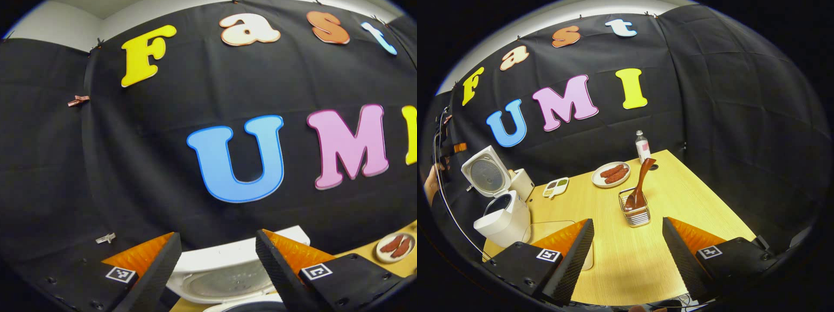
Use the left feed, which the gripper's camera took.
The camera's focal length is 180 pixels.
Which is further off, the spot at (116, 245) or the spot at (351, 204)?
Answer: The spot at (116, 245) is further away.
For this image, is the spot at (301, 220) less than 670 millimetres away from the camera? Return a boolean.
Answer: true
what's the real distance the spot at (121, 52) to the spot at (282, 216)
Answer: I'd say 986 millimetres.
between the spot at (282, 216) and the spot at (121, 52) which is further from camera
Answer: The spot at (121, 52) is more distant.
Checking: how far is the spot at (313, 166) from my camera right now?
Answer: It's 446 millimetres away.
